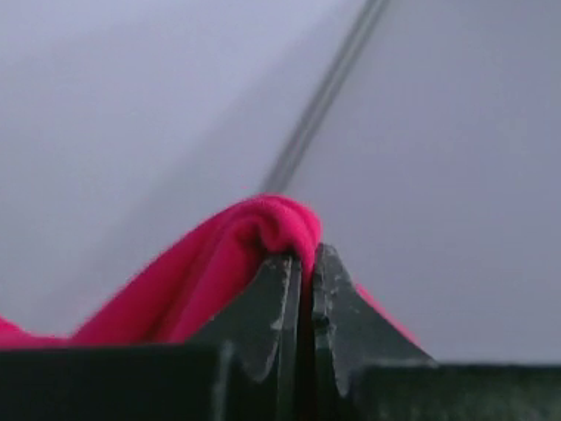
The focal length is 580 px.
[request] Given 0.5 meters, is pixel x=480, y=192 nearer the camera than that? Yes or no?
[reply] No
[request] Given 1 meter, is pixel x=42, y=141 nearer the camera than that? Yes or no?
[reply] Yes
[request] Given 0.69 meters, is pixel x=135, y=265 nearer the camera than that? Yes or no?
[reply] No
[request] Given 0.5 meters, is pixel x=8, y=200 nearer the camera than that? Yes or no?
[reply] No
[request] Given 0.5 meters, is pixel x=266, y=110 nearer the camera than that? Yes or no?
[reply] No
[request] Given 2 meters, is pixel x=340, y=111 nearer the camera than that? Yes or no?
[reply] Yes
